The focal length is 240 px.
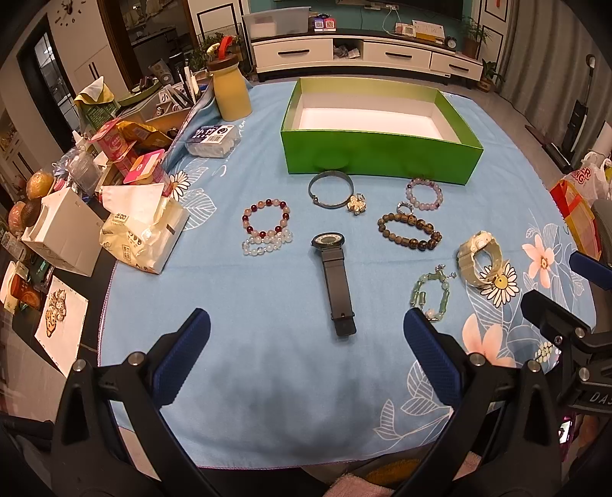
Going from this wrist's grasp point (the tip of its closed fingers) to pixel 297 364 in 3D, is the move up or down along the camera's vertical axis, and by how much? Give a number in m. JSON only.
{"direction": "down", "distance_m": 0.078}

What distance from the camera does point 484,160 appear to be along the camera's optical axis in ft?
1.066

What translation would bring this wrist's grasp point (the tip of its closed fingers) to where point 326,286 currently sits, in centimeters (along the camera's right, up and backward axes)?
(2.1, -0.9, -10.4)

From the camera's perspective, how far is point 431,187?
0.295 metres

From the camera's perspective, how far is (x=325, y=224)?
274mm

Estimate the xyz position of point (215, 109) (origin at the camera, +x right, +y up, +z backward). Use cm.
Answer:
(-18.7, 27.6, -40.7)

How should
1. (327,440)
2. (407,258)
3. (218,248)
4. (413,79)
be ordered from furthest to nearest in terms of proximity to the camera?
(413,79)
(218,248)
(407,258)
(327,440)

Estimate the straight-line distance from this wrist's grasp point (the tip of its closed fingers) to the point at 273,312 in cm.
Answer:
10.5

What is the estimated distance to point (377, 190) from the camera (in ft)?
0.971

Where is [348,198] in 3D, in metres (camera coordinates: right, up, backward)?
(0.052, 0.054, -0.281)

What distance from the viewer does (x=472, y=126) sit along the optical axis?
38.7 cm

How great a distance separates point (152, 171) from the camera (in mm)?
269

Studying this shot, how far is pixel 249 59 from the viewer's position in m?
1.420

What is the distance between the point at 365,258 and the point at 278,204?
0.416 feet

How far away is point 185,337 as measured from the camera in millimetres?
82

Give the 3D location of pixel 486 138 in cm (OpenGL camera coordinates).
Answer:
(39.6, 22.8, -36.4)

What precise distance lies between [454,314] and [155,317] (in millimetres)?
333

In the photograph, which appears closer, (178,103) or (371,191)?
(371,191)

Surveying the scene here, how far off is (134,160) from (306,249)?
0.392 m

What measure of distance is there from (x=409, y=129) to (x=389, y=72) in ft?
5.724

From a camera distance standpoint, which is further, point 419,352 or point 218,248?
point 218,248

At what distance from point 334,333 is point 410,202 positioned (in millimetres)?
191

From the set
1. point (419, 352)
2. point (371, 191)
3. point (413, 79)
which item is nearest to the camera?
point (419, 352)

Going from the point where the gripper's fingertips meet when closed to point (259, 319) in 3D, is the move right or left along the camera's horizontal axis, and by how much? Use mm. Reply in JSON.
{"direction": "left", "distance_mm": 46}

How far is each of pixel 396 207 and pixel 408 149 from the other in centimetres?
7.6

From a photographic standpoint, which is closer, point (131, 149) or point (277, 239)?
point (277, 239)

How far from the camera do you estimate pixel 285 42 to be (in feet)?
4.121
